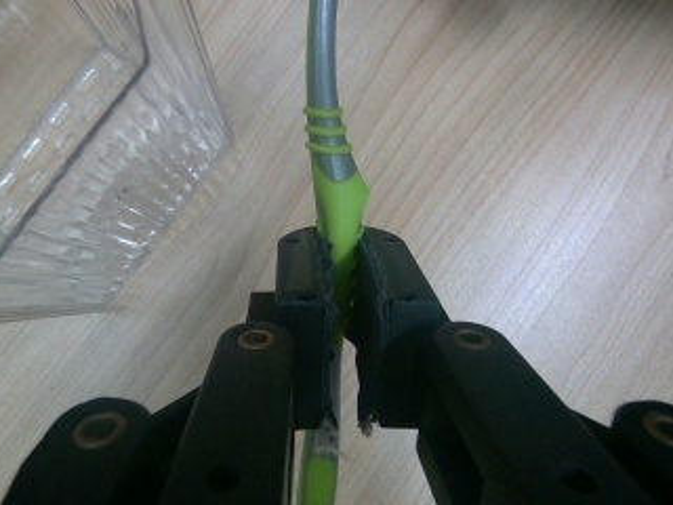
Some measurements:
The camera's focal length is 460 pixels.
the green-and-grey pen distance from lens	0.093 meters
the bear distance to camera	No bear in view
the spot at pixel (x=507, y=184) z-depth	0.196 meters
